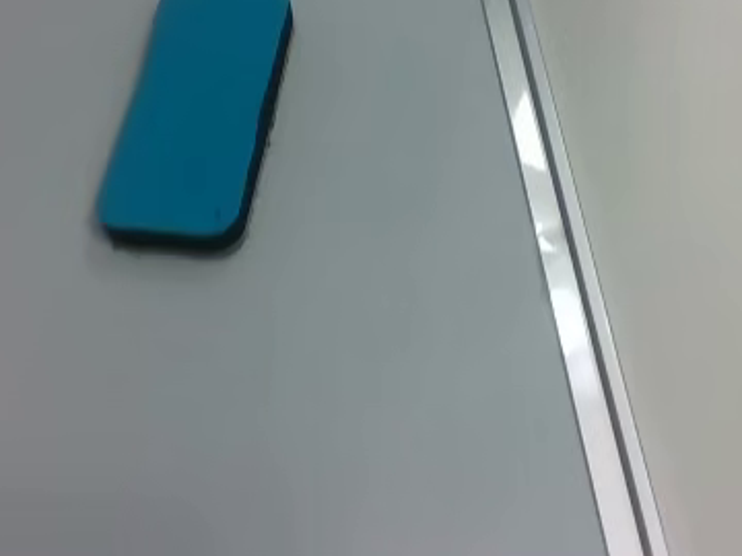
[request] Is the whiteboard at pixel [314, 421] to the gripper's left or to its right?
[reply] left
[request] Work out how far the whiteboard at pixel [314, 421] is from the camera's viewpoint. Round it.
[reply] 15 inches
